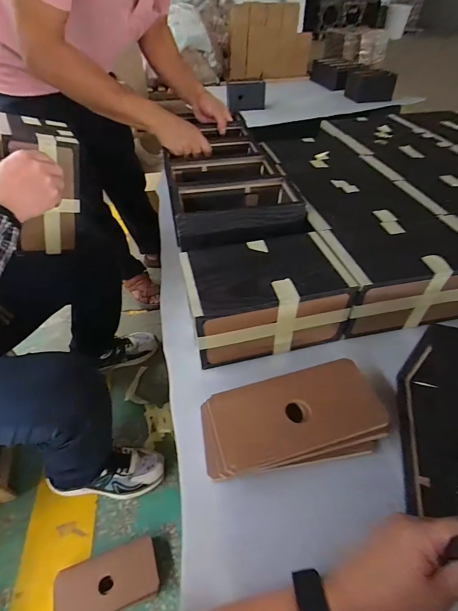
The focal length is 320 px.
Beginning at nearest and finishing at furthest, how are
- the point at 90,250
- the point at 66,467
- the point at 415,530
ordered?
1. the point at 415,530
2. the point at 66,467
3. the point at 90,250

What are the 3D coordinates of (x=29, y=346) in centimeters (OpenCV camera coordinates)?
(-65.0, 13.4, 105.2)

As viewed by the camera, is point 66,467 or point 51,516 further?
point 51,516

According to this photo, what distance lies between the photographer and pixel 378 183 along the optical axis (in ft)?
2.006

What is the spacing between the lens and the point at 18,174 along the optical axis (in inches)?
17.32

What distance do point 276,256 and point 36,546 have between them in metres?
0.790

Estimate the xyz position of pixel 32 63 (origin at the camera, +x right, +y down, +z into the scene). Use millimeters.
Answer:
(-357, -440, 585)

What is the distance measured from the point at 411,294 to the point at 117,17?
30.73 inches

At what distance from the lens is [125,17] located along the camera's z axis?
0.675 metres

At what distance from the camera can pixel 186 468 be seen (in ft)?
1.208

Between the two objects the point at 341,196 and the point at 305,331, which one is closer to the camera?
the point at 305,331

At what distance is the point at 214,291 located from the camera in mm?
409

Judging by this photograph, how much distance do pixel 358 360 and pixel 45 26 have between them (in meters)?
0.762

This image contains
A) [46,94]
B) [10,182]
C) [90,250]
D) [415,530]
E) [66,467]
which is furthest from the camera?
[90,250]

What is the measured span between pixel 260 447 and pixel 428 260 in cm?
36.8

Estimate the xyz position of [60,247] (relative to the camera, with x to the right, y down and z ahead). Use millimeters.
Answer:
(-332, -114, 633)

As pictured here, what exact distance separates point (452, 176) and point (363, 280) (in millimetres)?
402

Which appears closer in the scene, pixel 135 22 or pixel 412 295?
pixel 412 295

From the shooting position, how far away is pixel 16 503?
0.754 m

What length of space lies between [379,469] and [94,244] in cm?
92.7

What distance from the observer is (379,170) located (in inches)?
25.95

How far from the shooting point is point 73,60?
591mm

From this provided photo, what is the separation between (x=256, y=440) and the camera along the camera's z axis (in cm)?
50.0
